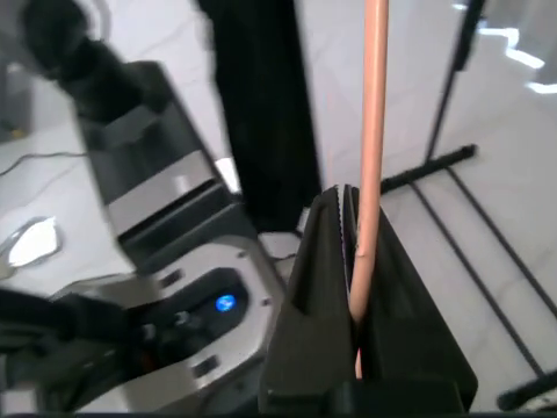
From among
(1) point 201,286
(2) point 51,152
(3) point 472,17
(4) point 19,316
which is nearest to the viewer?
(4) point 19,316

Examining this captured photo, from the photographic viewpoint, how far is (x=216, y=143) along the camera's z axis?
1.46 metres

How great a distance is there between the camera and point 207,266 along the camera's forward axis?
404mm

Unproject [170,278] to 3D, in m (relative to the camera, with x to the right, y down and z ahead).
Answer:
(-0.115, 0.074, 0.414)

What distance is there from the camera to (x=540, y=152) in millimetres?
1209

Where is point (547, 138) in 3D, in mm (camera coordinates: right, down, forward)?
(933, -245, 1225)

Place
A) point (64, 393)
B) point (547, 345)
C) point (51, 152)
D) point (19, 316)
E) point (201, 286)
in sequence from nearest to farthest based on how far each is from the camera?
1. point (19, 316)
2. point (64, 393)
3. point (201, 286)
4. point (547, 345)
5. point (51, 152)

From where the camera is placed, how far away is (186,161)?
0.46 meters

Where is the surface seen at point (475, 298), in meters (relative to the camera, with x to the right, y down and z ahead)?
(0.567, 0.260, 1.041)

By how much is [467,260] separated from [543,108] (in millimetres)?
677

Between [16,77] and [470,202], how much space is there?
207.5 cm

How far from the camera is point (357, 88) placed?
1.49 meters

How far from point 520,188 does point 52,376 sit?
1.31 m

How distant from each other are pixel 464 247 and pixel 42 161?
1.61m

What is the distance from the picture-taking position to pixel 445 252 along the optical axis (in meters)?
1.12

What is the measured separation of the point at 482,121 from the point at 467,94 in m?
0.14

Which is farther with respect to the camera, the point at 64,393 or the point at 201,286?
the point at 201,286

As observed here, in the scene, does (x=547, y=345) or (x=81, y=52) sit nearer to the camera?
(x=81, y=52)

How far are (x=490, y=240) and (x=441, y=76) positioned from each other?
706mm

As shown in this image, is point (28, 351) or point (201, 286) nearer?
point (28, 351)

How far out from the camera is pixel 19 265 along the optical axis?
135.4cm

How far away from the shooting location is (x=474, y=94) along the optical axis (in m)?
1.37

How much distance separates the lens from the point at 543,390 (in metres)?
0.87
